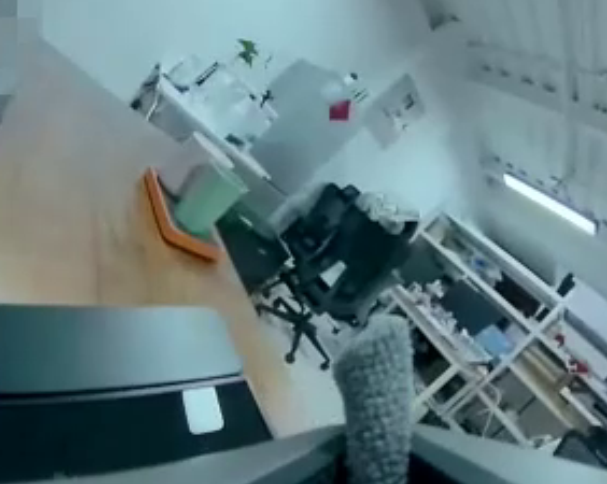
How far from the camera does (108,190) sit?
40.7 cm

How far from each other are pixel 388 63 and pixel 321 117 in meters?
0.922

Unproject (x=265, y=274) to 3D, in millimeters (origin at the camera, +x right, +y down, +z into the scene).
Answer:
(-262, 220, 2265)

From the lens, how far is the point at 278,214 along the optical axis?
2805mm

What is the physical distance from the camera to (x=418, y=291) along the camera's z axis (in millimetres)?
2966

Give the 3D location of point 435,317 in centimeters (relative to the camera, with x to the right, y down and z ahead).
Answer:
(119.8, 69.9, 275.1)

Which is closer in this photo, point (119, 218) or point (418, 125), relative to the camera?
point (119, 218)

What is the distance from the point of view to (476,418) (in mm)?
2601

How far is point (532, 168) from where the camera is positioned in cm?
298.6

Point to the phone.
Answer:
(203,409)

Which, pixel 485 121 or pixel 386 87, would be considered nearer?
pixel 386 87

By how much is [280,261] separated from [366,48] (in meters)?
1.853

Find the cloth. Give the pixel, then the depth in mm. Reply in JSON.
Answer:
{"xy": [375, 452], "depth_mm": 78}

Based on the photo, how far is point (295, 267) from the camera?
242.7 centimetres

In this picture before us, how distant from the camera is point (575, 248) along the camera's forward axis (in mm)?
2998

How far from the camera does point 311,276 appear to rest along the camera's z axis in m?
2.155

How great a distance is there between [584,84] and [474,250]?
224.8 cm

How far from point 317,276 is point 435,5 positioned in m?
2.576

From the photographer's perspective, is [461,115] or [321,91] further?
[461,115]
